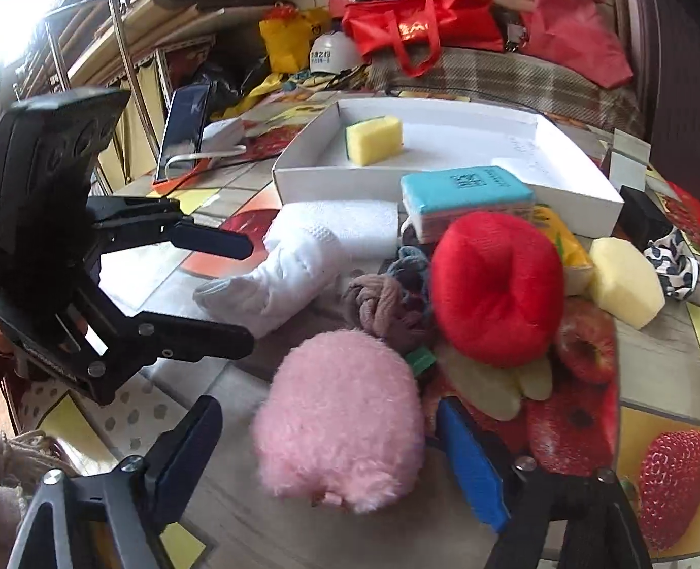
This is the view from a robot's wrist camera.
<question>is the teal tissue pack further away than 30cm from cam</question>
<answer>No.</answer>
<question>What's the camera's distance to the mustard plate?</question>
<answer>I can't spot any mustard plate.</answer>
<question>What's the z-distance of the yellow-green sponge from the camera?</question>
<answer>27.7cm.</answer>
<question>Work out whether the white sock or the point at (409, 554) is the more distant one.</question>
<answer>The white sock.</answer>
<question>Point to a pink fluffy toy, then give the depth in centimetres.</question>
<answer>(338, 422), 8.7cm</answer>
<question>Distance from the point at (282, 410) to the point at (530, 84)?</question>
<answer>81.1cm.</answer>
